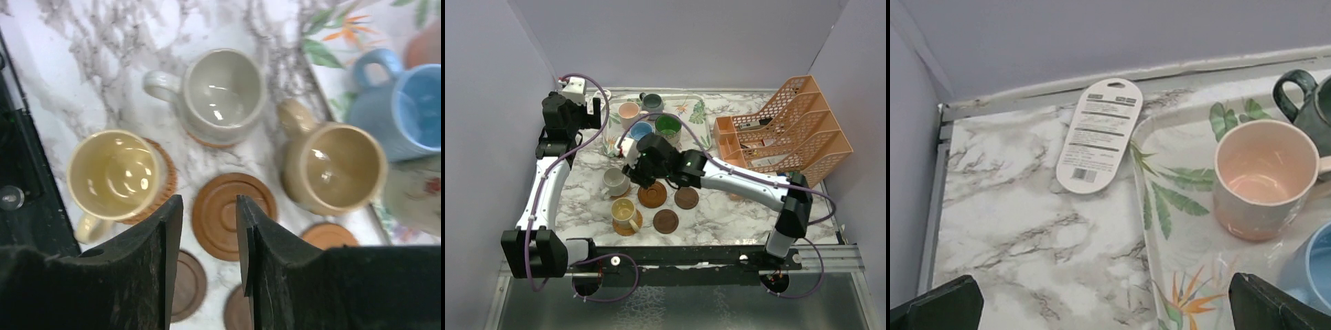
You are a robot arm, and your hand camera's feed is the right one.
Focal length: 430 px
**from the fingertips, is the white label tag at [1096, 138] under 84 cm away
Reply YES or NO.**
YES

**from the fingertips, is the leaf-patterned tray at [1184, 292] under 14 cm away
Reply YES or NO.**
NO

